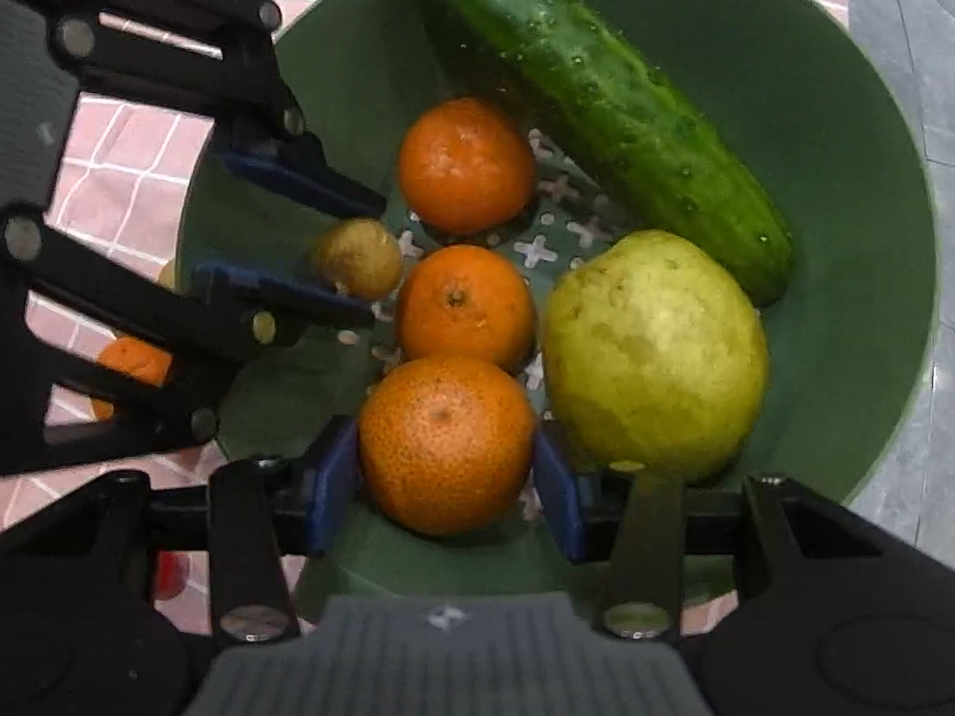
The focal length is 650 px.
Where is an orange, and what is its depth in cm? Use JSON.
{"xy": [447, 445], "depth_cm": 13.7}
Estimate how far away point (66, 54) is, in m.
0.094
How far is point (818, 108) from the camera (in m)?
0.163
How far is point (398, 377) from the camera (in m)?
0.151
